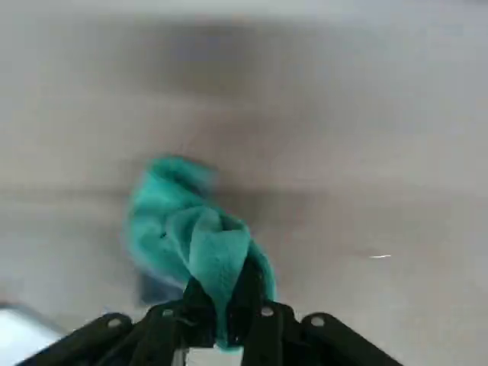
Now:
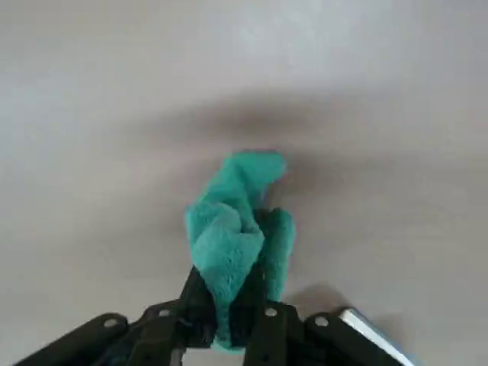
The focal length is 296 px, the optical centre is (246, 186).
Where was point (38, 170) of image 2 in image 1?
out of view
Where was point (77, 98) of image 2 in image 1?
out of view
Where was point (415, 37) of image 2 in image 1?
out of view
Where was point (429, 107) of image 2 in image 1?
[33, 87]
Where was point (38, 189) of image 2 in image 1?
out of view
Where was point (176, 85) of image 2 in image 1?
out of view
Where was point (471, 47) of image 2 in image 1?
[68, 21]
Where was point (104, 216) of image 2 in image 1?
out of view
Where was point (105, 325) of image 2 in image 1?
on the gripper
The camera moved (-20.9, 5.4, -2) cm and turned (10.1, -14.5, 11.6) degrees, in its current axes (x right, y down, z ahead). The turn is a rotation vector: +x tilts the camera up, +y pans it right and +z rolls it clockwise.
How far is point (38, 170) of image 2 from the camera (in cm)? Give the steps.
Match in image 1: out of view, so can't triangulate
Depth ≈ 26.1 cm
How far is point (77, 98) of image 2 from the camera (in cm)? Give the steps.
Match in image 1: out of view, so can't triangulate
Depth ≈ 23.4 cm
